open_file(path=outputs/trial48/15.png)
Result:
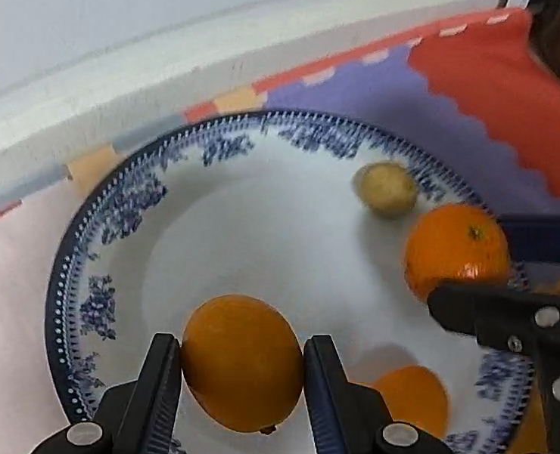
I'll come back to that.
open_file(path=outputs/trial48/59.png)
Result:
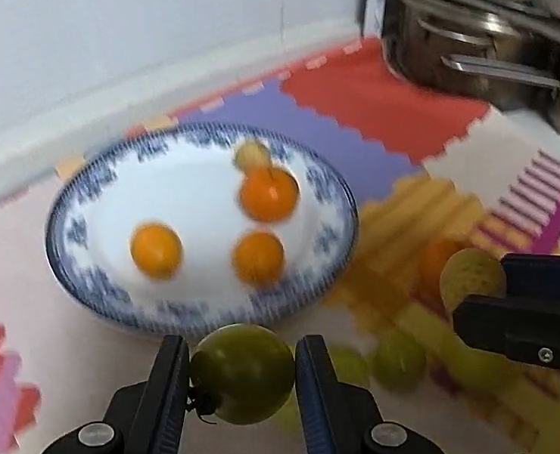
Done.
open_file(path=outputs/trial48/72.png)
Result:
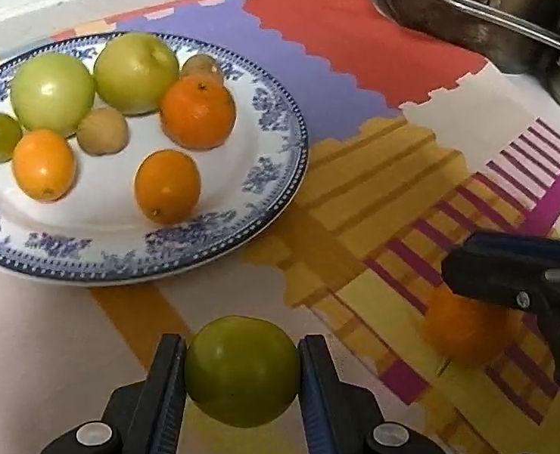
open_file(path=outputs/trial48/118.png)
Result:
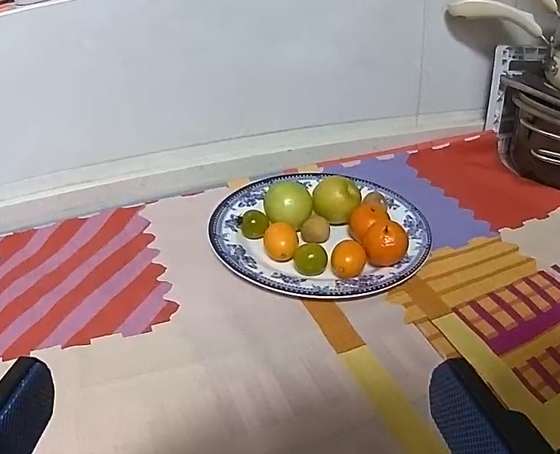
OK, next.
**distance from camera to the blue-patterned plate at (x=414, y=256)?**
42.0 cm

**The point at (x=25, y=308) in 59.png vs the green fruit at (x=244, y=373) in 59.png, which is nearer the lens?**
the green fruit at (x=244, y=373) in 59.png

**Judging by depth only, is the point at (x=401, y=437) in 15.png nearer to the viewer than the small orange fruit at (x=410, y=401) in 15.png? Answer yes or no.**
yes

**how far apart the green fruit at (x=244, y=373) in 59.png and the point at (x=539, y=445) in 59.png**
20.3 cm

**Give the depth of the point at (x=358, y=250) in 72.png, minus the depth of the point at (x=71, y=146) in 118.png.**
-23.3 cm

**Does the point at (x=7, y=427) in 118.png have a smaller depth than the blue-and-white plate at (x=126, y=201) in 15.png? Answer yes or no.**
yes

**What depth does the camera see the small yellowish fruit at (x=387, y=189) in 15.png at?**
22.0 cm

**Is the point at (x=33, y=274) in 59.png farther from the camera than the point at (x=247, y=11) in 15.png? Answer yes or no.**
yes

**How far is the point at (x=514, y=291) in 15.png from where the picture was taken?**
12.2 cm

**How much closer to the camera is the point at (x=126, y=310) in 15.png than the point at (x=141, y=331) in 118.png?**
16.7 cm

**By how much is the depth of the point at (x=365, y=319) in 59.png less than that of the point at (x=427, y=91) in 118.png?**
32.8 cm

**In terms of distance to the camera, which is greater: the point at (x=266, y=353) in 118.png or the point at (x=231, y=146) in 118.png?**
the point at (x=231, y=146) in 118.png

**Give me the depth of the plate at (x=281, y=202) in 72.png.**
22.3 cm

